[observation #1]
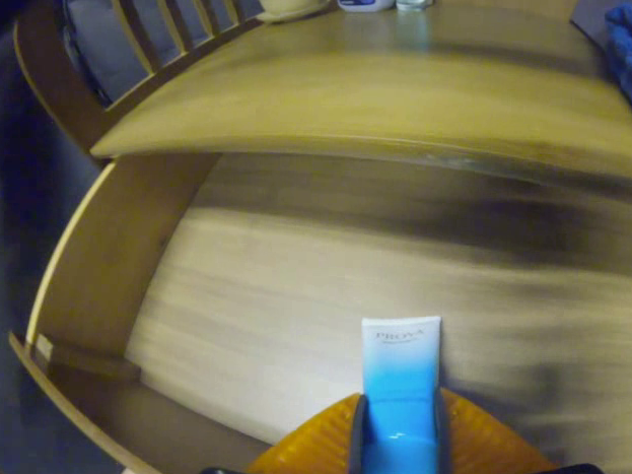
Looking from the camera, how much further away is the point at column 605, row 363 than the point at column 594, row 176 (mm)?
Roughly 50 mm.
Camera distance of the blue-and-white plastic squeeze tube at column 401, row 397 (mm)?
123 mm.
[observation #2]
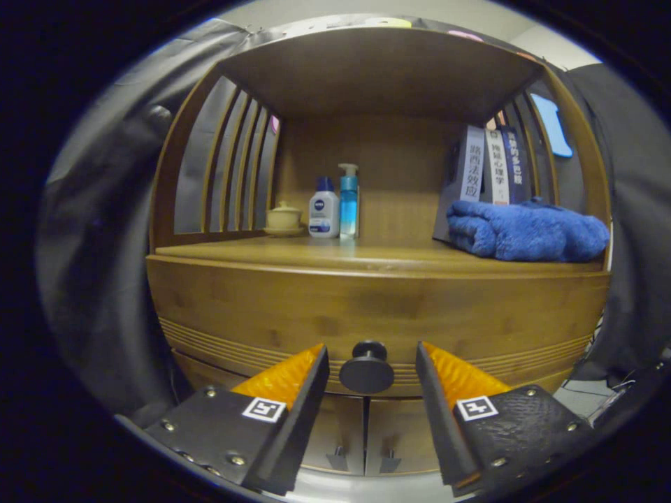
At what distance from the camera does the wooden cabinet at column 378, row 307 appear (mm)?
I'd estimate 159 mm.
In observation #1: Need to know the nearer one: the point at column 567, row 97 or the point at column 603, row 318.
The point at column 567, row 97, I think.
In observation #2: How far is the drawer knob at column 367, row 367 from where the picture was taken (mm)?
Roughly 127 mm.
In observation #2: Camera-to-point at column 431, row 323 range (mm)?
Estimated at 152 mm.
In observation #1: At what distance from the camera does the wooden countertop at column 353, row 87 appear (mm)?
Close to 159 mm.
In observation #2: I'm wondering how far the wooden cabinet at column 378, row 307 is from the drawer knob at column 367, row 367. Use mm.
They're about 52 mm apart.
